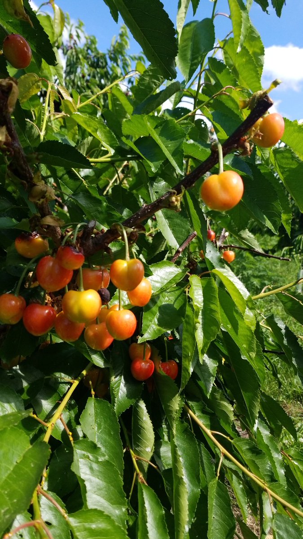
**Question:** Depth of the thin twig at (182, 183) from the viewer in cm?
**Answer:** 25.5 centimetres

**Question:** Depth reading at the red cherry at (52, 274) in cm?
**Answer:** 26.4 centimetres

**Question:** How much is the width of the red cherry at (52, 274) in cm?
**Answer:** 1.8 centimetres

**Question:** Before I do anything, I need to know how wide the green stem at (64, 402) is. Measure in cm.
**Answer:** 0.3 centimetres

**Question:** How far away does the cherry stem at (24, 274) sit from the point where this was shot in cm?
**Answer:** 29.9 centimetres

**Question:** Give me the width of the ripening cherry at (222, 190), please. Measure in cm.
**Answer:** 2.0 centimetres

